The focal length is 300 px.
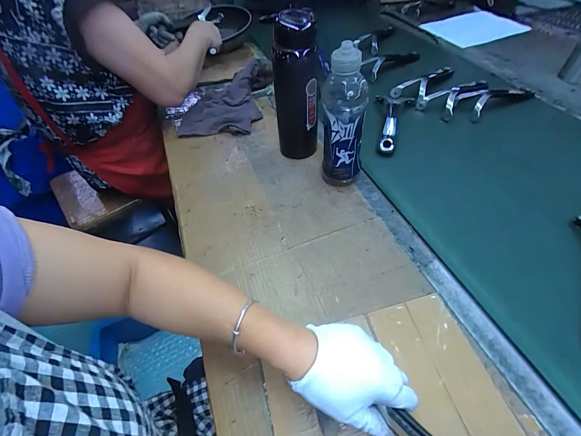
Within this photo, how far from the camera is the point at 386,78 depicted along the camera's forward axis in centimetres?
85.4

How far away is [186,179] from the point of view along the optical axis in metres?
0.594

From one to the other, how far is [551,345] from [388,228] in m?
0.264

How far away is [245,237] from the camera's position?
49.0cm

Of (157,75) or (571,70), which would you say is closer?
(157,75)

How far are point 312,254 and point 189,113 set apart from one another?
1.662 feet

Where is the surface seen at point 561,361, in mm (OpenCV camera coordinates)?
(360, 191, 400)

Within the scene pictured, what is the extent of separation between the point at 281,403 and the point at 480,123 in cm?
66.0

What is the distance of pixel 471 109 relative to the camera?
2.143 feet

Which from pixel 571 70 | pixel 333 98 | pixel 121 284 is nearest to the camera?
pixel 121 284

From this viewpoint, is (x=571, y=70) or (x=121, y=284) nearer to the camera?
(x=121, y=284)

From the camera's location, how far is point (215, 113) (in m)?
0.711

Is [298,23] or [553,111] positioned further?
[553,111]

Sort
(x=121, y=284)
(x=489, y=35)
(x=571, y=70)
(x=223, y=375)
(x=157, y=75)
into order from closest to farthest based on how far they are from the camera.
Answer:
(x=121, y=284) < (x=223, y=375) < (x=157, y=75) < (x=571, y=70) < (x=489, y=35)

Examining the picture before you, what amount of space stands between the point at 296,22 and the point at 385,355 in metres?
0.477

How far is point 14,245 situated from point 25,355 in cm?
8.2

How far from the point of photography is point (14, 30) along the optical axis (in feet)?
1.779

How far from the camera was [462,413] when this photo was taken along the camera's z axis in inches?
12.69

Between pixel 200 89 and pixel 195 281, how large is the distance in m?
0.650

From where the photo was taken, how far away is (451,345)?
35.9 centimetres

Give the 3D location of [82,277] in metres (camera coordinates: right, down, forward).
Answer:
(-0.201, 0.057, 0.290)

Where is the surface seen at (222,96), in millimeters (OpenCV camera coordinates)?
(-167, -298, 741)

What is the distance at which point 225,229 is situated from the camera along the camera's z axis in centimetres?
50.8
